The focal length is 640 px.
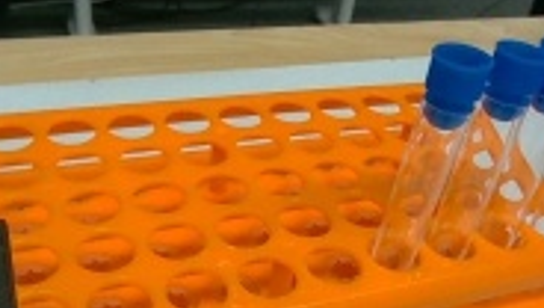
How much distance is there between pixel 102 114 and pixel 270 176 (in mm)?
72

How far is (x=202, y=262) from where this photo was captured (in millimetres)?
196

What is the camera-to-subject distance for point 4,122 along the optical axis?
0.799ft

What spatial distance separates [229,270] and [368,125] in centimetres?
11.0

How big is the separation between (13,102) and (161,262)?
0.191m

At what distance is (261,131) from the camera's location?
262 mm

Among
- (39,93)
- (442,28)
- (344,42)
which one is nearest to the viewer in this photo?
(39,93)

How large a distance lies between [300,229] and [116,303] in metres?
0.071

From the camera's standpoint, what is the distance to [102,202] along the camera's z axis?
216mm

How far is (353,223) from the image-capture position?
0.773 ft

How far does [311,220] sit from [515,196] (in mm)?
71

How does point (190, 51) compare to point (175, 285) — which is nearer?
point (175, 285)

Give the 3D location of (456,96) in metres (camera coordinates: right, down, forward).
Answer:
(0.049, -0.015, 0.173)

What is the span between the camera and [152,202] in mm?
220

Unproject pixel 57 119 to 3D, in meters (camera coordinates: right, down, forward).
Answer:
(-0.083, -0.013, 0.250)

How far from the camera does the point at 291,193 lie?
9.27 inches

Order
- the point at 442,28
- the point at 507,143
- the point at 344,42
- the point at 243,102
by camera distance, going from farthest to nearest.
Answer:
1. the point at 442,28
2. the point at 344,42
3. the point at 243,102
4. the point at 507,143

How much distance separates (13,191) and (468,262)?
0.153 metres

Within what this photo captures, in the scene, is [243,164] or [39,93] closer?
[243,164]

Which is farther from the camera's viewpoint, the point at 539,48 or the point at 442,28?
the point at 442,28

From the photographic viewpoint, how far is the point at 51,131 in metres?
0.248

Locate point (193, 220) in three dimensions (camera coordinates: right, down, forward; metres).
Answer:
(-0.026, 0.022, 0.211)

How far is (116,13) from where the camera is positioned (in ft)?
6.323
